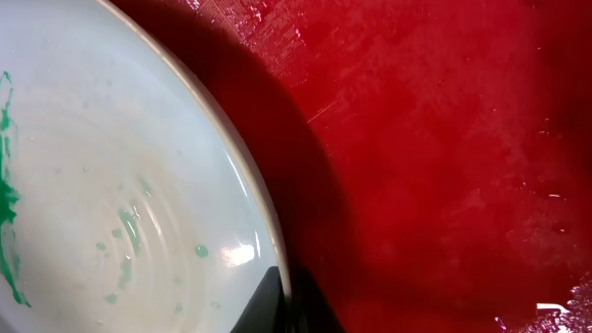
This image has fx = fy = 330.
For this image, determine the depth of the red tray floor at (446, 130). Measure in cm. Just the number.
7.7
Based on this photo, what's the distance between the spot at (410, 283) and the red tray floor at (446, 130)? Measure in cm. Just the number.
4.3
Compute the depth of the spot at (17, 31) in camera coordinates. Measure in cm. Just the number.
10.3
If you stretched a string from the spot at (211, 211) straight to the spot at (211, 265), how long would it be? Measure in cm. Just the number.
2.0
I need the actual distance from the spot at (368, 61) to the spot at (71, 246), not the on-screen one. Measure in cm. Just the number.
12.7
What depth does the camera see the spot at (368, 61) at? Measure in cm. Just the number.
7.7
